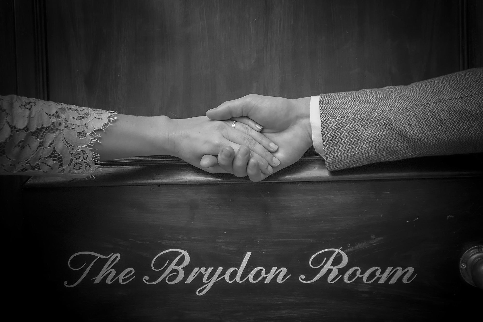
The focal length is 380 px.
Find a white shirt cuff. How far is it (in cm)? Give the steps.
Position in the image: (316, 125)
Opposite edges: (313, 96), (322, 157)
Apparent size = √((322 - 313)² + (157 - 96)²) = 62 px
Real size ≈ 9.0 cm
Distance from the camera = focal length · real size / apparent size = 380 · 9.0 / 62 = 55.2 cm
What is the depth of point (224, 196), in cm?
58.6
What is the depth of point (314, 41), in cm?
66.9
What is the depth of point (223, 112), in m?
0.560
